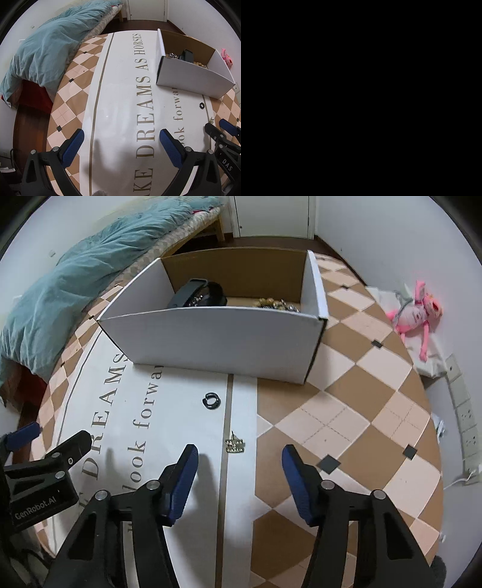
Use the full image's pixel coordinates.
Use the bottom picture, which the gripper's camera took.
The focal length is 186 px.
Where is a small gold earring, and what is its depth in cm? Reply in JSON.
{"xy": [235, 446], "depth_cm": 13.1}
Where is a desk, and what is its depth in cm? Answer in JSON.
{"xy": [346, 388], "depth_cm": 14.0}
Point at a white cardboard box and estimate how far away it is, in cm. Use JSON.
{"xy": [216, 341], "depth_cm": 12.1}
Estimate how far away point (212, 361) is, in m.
0.146
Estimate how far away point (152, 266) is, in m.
0.154
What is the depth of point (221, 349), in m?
0.129
